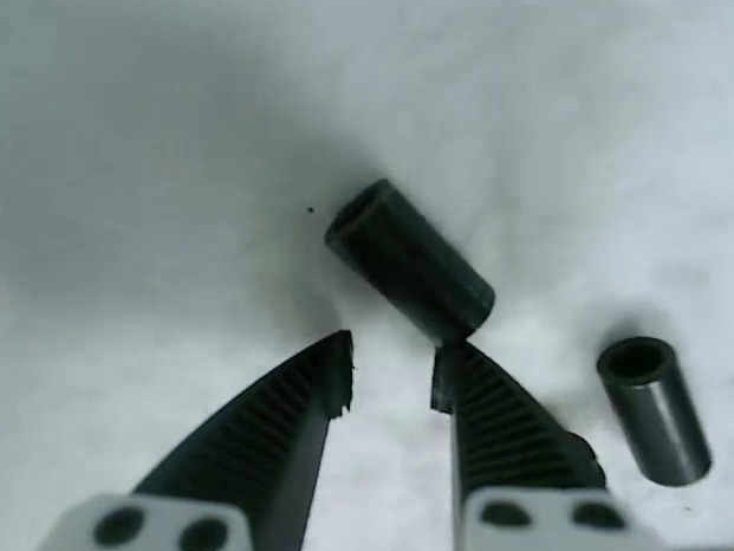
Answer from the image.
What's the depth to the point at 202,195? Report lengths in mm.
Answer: Roughly 122 mm
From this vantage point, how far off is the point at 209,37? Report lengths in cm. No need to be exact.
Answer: Roughly 11 cm
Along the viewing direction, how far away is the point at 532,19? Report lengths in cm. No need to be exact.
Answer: Roughly 12 cm
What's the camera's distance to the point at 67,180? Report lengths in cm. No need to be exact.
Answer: Roughly 12 cm
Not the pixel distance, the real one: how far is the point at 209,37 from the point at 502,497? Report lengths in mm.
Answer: Roughly 102 mm
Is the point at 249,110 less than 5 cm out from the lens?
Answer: No
